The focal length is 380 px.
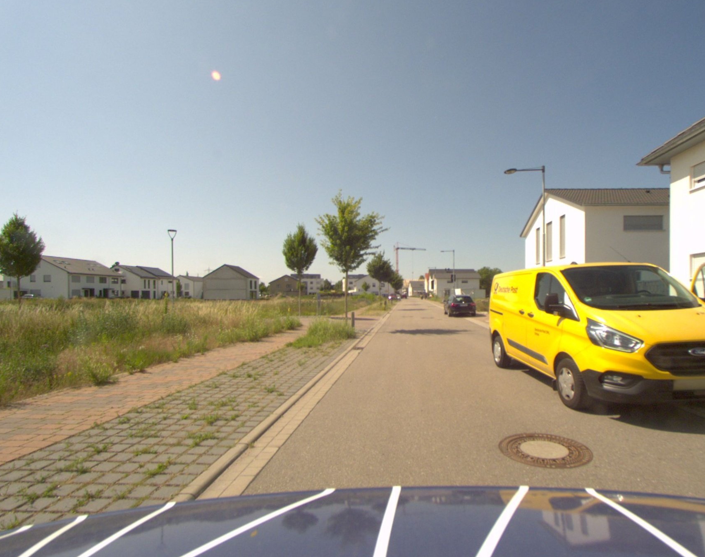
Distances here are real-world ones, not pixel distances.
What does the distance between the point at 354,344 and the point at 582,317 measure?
30.1 ft

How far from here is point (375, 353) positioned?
10.9m

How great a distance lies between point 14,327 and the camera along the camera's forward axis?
15123 mm

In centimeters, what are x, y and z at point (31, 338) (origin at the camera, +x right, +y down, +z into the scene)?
(-1090, 211, 1441)

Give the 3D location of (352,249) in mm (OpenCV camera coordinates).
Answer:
(121, -1193, 16360)

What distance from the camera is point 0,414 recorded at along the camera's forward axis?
5485 millimetres

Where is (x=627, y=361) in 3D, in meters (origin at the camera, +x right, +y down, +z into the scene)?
(3.16, 0.94, 3.91)

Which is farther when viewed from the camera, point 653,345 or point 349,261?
point 349,261

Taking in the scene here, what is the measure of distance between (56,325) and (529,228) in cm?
2572

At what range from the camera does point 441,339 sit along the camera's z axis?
13.6 meters

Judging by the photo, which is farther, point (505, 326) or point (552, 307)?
point (505, 326)

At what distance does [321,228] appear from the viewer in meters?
16.5

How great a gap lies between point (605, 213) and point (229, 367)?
17.2m

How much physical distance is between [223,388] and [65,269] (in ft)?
302

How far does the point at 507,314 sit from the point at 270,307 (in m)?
22.3

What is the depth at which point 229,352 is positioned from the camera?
11.2 meters

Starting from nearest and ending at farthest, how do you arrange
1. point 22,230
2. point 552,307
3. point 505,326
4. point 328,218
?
1. point 552,307
2. point 505,326
3. point 328,218
4. point 22,230

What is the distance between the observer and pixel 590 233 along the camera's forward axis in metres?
16.6

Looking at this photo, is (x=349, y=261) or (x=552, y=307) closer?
(x=552, y=307)

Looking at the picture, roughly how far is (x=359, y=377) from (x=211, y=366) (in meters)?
3.59

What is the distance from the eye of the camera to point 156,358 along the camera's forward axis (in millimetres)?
8693

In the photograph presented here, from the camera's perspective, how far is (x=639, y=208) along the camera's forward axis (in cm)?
1622

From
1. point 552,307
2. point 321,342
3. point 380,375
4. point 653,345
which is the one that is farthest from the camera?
point 321,342
